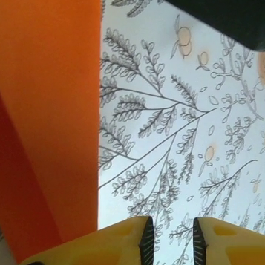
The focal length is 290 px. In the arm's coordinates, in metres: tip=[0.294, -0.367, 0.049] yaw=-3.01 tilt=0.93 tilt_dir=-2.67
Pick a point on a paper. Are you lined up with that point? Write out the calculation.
Paper: pixel (39, 93)
Where the gripper would land if lowered straight down: (109, 203)
Offset right in the image: about -0.026 m
Offset up in the image: about 0.045 m
Image right, in the arm's axes = (cos(yaw), sin(yaw)) = (cos(-3.01), sin(-3.01)) = (-0.991, -0.131)
Image up, in the arm's axes = (-sin(yaw), cos(yaw)) = (0.131, -0.991)
Move = offset right * image right + offset up * image up = -0.026 * (-0.991, -0.131) + 0.045 * (0.131, -0.991) = (0.032, -0.041) m
New position = tip + move = (0.294, -0.367) + (0.032, -0.041) = (0.326, -0.408) m
Distance to move = sqrt(0.032^2 + (-0.041)^2) = 0.052 m
Lined up (within 0.02 m)? 0.052 >= 0.02, so no
